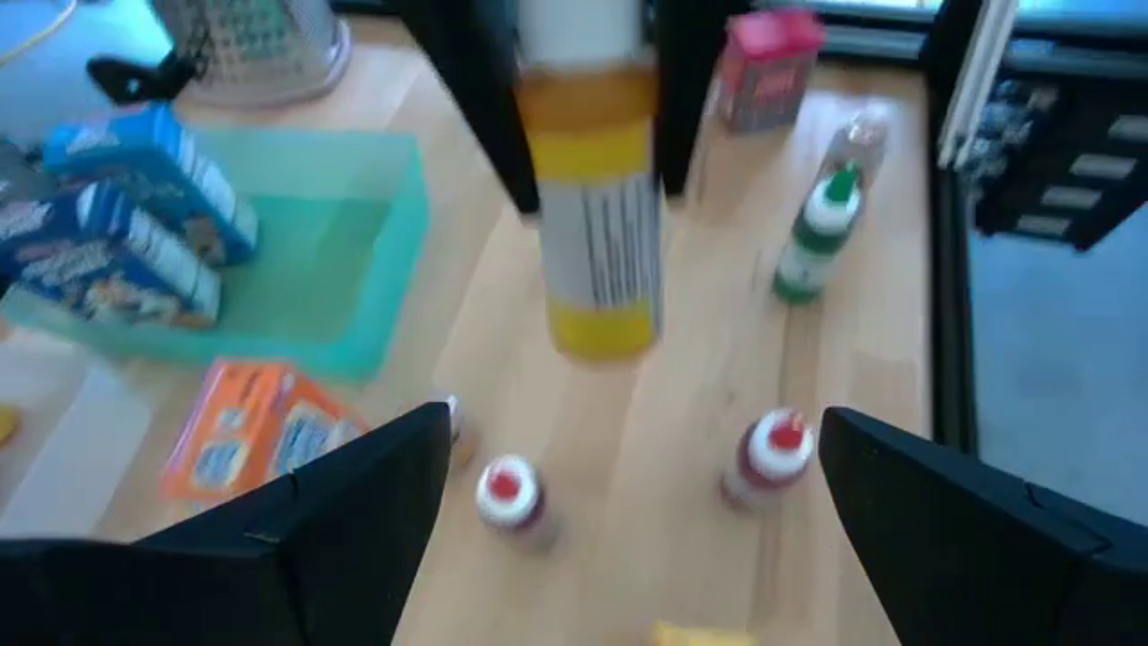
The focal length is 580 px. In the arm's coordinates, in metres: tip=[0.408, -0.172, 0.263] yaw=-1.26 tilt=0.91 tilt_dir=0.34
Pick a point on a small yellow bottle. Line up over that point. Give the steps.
Small yellow bottle: at (587, 83)
Going straight down, the gripper lands at: (613, 604)
Offset right in the image ≈ -0.008 m
Offset up in the image ≈ 0.061 m
Image right, in the arm's axes = (cos(yaw), sin(yaw)) = (cos(-1.26), sin(-1.26)) = (0.306, -0.952)
Image up, in the arm's axes = (-sin(yaw), cos(yaw)) = (0.952, 0.306)
Move = offset right · image right + offset up · image up = -0.008 · (0.306, -0.952) + 0.061 · (0.952, 0.306) = (0.056, 0.026) m
Target = tip + move = (0.408, -0.172) + (0.056, 0.026) = (0.464, -0.146) m
Distance to move = √(0.056² + 0.026²) = 0.062 m
Lined up before the move (within 0.02 m)? 0.062 ≥ 0.02, so no
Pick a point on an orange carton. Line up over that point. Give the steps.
Orange carton: at (269, 422)
Going straight down, the gripper lands at: (613, 604)
Offset right in the image ≈ -0.166 m
Offset up in the image ≈ 0.067 m
Image right, in the arm's axes = (cos(yaw), sin(yaw)) = (cos(-1.26), sin(-1.26)) = (0.306, -0.952)
Image up, in the arm's axes = (-sin(yaw), cos(yaw)) = (0.952, 0.306)
Move = offset right · image right + offset up · image up = -0.166 · (0.306, -0.952) + 0.067 · (0.952, 0.306) = (0.013, 0.179) m
Target = tip + move = (0.408, -0.172) + (0.013, 0.179) = (0.421, 0.007) m
Distance to move = √(0.013² + 0.179²) = 0.179 m
Lined up before the move (within 0.02 m)? 0.179 ≥ 0.02, so no
